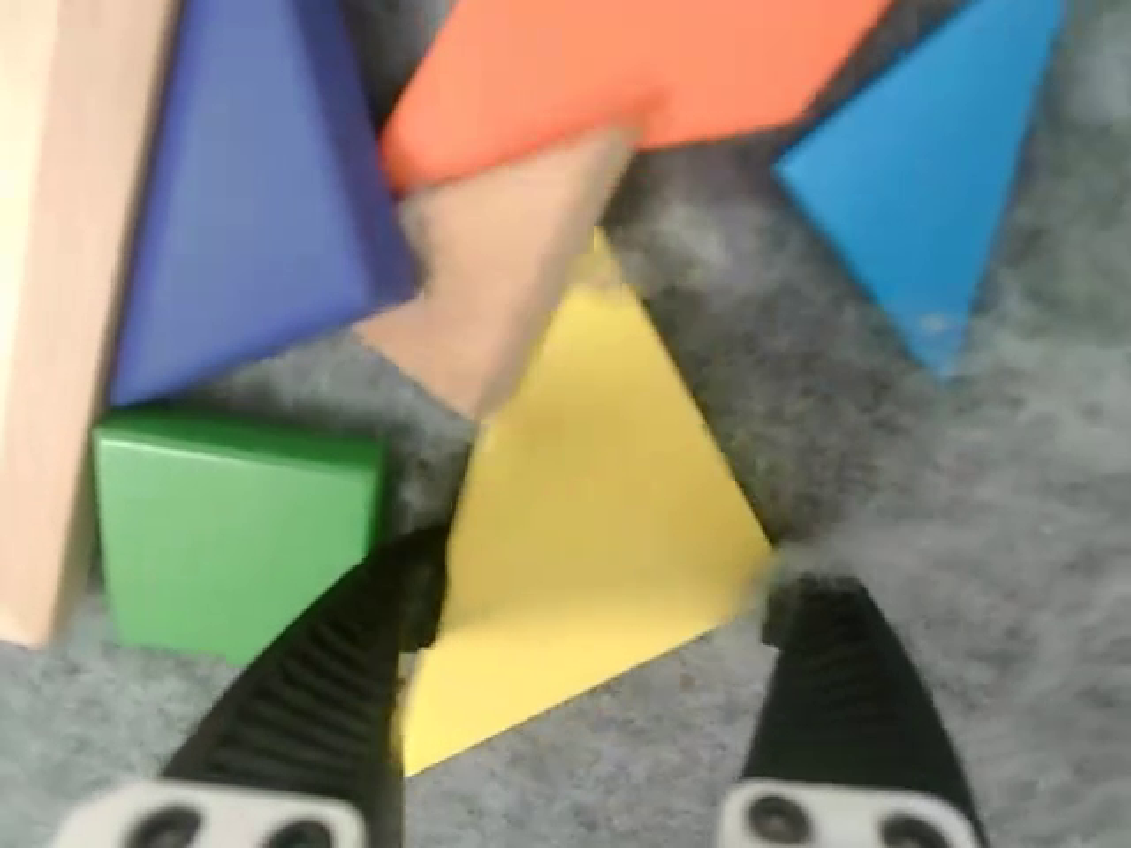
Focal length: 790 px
depth reading for the yellow triangle located at column 592, row 513: 0.108 metres
width (the green square located at column 232, row 532): 0.035 metres
depth of the green square located at column 232, row 532: 0.108 metres
